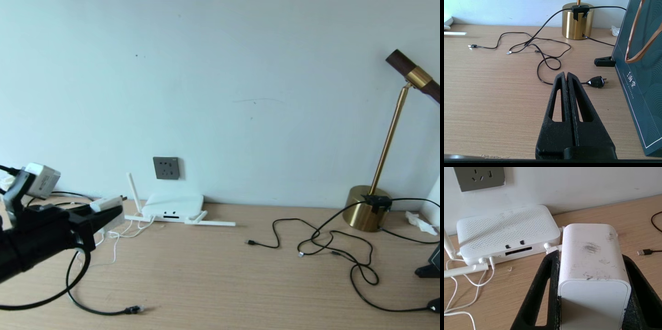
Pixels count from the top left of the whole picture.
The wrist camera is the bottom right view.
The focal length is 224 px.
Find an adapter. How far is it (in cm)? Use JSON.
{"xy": [593, 287], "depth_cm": 9.1}
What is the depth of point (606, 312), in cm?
10.0
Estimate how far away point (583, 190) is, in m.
0.529
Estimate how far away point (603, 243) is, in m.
0.109
